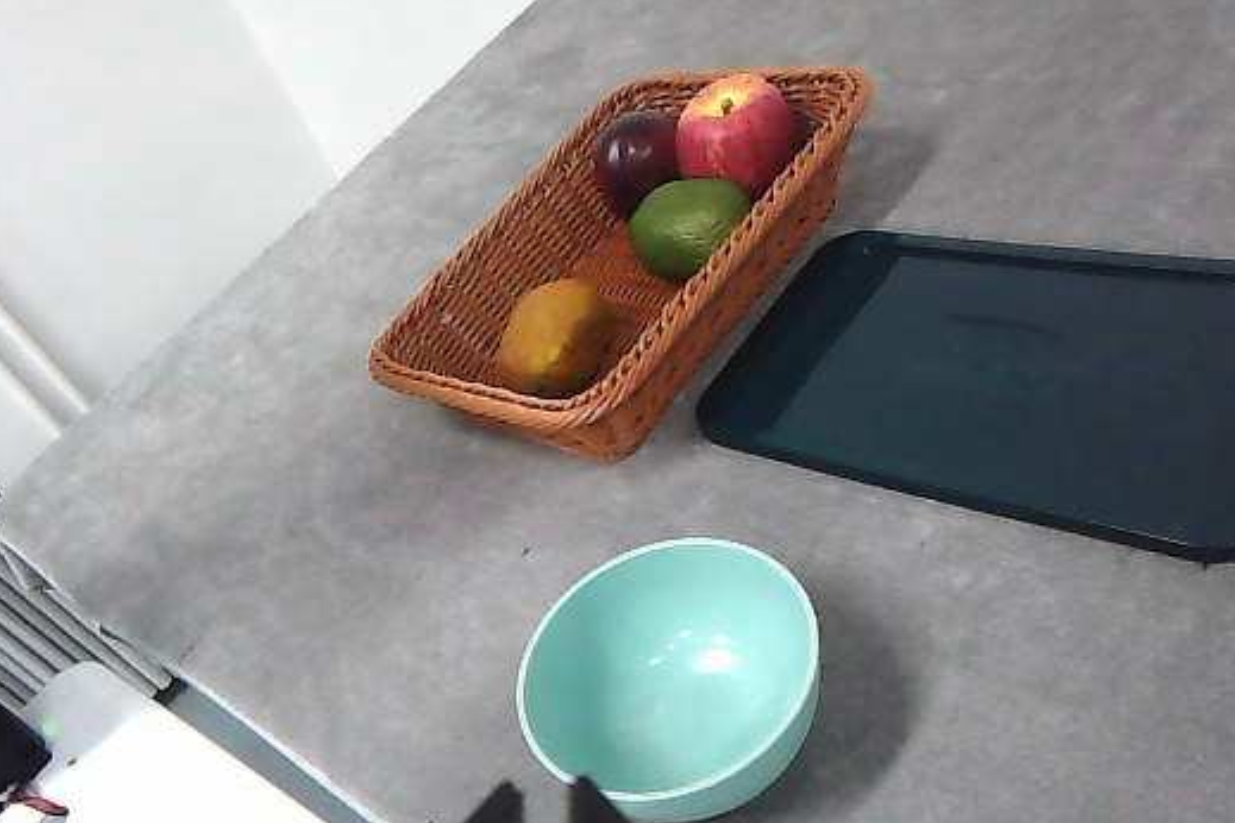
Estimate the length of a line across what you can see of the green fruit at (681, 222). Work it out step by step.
Actual span ≈ 6.2 cm
Edge pixels: (645, 265), (719, 179)
Span in pixels = √((719 - 645)² + (265 - 179)²) = 113 px
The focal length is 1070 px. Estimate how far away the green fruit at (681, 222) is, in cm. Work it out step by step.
Distance from the camera = focal length · actual span / span in pixels = 1070 · 6.2 / 113 = 58.7 cm
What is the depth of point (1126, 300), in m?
0.499
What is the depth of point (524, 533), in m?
0.570
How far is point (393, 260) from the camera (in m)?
0.828
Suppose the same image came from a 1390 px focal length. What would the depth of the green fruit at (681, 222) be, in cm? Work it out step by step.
Distance from the camera = focal length · actual span / span in pixels = 1390 · 6.2 / 113 = 76.3 cm
